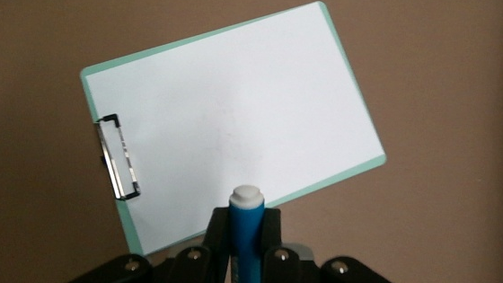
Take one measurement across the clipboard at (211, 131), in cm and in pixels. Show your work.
Actual span: about 30.8 cm
Edges: (106, 163), (358, 88)
Span in pixels = sqrt((358 - 106)^2 + (163 - 88)^2) = 263 px
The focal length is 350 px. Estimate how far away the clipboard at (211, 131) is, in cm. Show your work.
Depth = focal length * actual span / span in pixels = 350 * 30.8 / 263 = 41.0 cm
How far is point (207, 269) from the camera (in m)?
0.112
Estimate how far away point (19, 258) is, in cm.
35.6
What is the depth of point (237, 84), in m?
0.418
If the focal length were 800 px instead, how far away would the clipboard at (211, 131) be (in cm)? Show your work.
Depth = focal length * actual span / span in pixels = 800 * 30.8 / 263 = 93.7 cm
